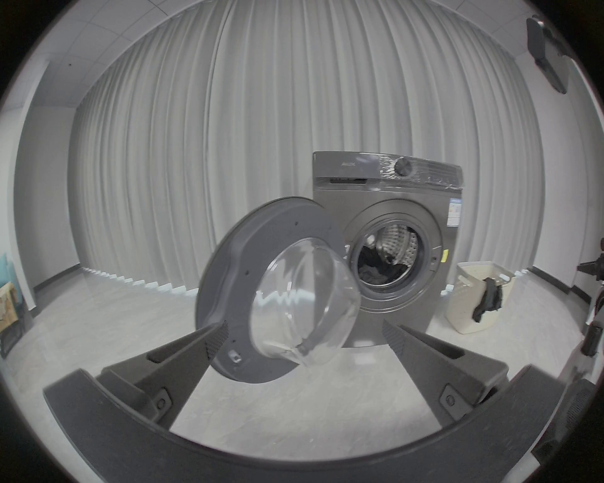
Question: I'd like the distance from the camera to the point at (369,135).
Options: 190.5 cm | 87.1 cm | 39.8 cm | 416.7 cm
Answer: 87.1 cm

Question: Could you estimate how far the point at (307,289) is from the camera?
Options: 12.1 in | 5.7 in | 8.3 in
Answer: 12.1 in

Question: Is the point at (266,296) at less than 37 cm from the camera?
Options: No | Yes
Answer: Yes

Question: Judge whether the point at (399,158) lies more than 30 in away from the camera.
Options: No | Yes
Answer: No

